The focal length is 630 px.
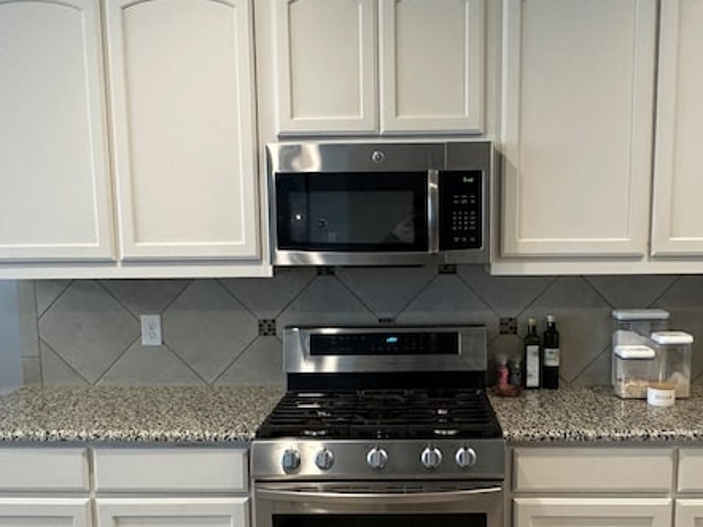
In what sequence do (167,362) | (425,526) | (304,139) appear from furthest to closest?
1. (167,362)
2. (304,139)
3. (425,526)

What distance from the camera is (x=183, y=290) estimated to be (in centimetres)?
250

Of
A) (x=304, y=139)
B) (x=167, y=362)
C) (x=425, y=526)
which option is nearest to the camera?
(x=425, y=526)

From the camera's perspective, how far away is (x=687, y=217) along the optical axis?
6.58 feet

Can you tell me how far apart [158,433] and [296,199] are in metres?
0.83

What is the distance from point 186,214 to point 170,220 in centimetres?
6

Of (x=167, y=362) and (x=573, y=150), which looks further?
(x=167, y=362)

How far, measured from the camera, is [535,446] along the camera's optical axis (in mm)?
1833

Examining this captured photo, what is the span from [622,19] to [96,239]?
184 cm

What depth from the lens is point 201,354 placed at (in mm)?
2501

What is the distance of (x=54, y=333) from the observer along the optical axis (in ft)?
8.37

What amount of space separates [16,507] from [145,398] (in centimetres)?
52

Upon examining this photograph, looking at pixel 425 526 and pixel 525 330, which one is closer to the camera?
pixel 425 526

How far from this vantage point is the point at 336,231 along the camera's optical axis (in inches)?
81.1

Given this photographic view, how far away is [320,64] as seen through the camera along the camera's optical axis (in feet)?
6.87

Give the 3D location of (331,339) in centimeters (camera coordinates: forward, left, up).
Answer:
(234, 7, -28)

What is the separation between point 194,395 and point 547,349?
4.31ft

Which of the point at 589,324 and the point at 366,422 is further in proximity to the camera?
the point at 589,324

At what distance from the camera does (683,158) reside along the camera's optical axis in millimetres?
1996

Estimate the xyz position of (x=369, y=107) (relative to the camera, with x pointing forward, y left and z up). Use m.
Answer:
(2.09, -0.06, 0.50)

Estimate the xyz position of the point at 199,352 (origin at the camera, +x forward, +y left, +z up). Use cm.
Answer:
(250, 59, -35)

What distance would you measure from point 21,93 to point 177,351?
102 cm

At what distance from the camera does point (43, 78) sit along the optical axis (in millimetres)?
2184
